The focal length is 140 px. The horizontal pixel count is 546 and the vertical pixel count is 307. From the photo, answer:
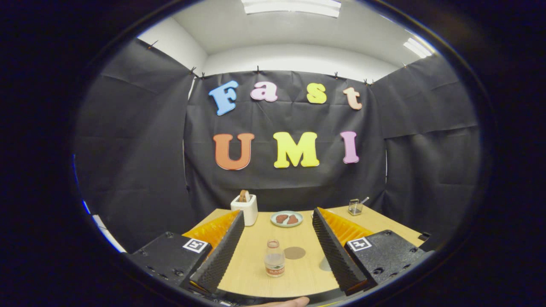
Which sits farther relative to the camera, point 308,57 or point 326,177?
point 308,57

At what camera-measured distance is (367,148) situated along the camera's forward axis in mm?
1063

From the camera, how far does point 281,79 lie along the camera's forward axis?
1.060 m

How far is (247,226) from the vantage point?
27.30 inches

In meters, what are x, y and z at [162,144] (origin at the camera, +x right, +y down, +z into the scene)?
(-0.772, -0.111, 0.709)

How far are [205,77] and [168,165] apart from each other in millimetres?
985

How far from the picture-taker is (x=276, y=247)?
287 mm

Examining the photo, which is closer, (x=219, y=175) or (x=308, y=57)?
(x=219, y=175)

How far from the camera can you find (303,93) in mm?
1063

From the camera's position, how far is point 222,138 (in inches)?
38.89

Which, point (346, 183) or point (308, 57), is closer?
point (346, 183)

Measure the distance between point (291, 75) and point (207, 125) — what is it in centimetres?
90.0

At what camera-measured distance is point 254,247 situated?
0.476m

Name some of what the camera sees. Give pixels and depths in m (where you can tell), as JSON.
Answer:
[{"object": "white toaster", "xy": [245, 208]}, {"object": "round brown coaster", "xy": [294, 253], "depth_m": 0.435}, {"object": "small clear glass cup", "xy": [355, 207]}, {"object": "light wooden table", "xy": [256, 277]}]

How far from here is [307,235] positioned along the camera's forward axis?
0.580 meters

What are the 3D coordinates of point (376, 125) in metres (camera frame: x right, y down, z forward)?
(0.965, -0.372, 1.071)

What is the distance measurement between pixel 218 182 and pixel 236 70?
1.199 meters

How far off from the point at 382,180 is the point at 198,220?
168.6cm
